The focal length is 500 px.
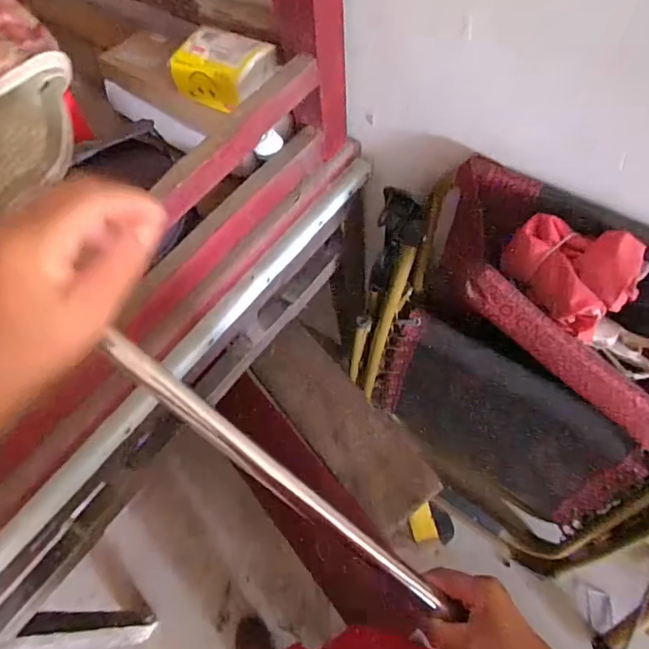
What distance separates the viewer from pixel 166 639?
1.256m

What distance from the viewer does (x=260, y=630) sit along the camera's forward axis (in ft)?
4.176

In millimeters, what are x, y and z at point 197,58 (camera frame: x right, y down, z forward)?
(-175, -367, 667)

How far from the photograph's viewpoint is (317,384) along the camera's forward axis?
1.108 m

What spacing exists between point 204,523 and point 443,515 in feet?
2.030

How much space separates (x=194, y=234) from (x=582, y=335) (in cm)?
53.0

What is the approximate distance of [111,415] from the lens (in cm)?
63.6

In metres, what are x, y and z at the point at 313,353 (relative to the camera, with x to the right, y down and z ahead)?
(-0.025, 0.063, 1.114)

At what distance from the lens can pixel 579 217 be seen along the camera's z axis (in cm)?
63.7

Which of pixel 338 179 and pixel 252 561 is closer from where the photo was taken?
pixel 338 179

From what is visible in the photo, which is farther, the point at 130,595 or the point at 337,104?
the point at 130,595

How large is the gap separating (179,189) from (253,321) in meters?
0.311

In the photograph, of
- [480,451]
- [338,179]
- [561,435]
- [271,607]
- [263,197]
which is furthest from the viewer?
[271,607]

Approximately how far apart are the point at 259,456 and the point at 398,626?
20.6cm

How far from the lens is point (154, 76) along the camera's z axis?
80.3 cm

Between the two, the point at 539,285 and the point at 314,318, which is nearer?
the point at 539,285

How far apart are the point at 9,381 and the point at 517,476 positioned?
1.003 metres

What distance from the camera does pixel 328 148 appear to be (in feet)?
2.566

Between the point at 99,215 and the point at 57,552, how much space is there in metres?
0.681

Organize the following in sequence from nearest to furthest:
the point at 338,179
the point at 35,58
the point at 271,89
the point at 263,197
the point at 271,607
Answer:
the point at 35,58, the point at 271,89, the point at 263,197, the point at 338,179, the point at 271,607

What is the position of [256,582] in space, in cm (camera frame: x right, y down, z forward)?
(-17.5, 66.1, 130.4)

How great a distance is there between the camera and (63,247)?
0.242 m

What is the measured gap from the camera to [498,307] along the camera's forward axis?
66.0 centimetres
